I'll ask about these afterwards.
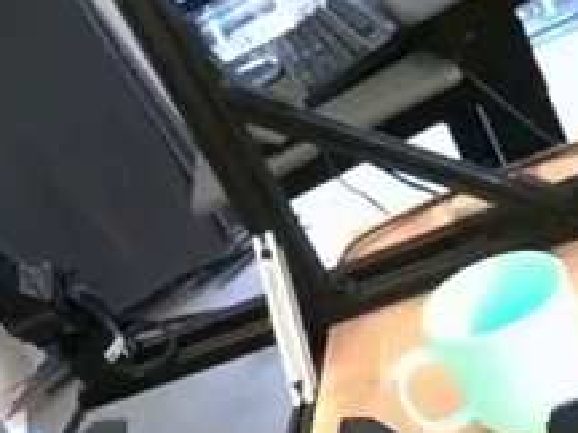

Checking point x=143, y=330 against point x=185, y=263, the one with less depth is point x=143, y=330.
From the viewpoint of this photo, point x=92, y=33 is 139.9 inches away.
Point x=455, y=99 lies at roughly 42.8 inches from the camera.
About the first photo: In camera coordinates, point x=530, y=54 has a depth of 42.2 inches.
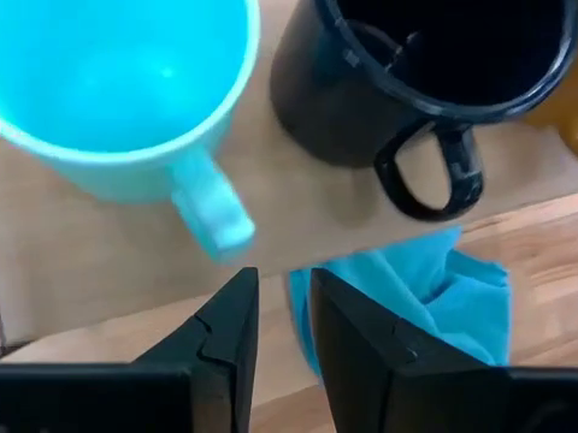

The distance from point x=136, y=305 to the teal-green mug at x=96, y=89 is 4.1 inches.
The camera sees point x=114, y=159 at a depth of 3.7 inches.
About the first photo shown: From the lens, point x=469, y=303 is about 22.5 inches away.
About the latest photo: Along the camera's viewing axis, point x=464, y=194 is 6.2 inches out.
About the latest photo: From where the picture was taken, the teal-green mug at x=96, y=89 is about 7.0 inches away.
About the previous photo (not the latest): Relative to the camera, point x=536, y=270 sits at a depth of 21.9 inches.
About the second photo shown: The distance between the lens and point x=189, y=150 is 4.2 inches.
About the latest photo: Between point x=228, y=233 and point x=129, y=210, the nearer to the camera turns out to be point x=228, y=233.
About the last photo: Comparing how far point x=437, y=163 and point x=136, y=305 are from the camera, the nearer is point x=136, y=305.
